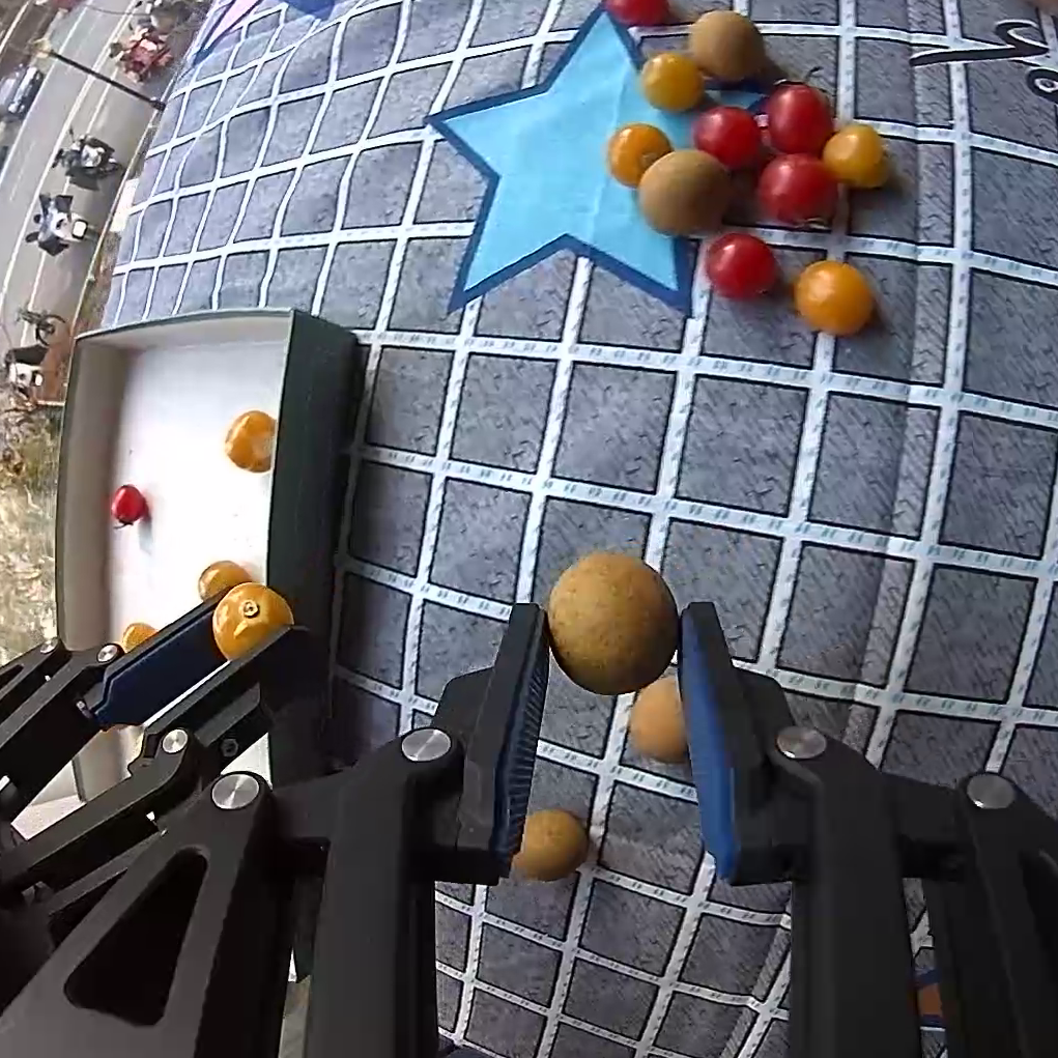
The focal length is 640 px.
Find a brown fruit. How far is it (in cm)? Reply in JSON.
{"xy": [610, 605], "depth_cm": 11.5}
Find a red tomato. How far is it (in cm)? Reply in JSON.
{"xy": [737, 259], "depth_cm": 17.3}
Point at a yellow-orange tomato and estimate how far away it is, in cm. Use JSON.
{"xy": [834, 296], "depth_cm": 16.2}
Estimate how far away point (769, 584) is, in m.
0.18
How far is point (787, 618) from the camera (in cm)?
17.7
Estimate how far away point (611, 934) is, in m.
0.19
